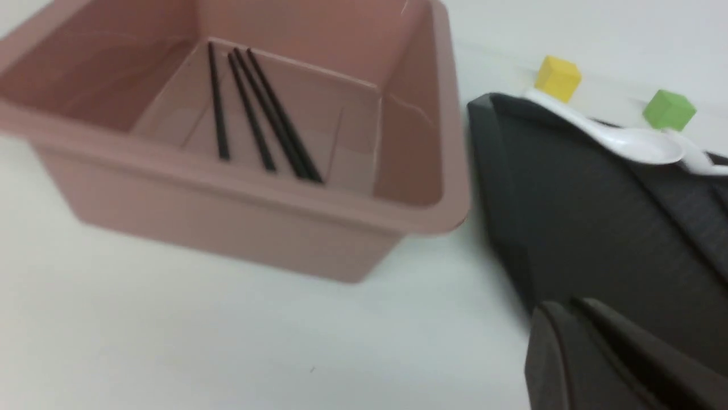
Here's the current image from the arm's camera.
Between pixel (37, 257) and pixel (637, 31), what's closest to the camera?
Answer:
That's pixel (37, 257).
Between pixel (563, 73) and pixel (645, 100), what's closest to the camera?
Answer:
That's pixel (563, 73).
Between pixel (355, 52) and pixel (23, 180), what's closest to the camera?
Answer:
That's pixel (23, 180).
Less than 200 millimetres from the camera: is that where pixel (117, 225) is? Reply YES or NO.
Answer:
NO
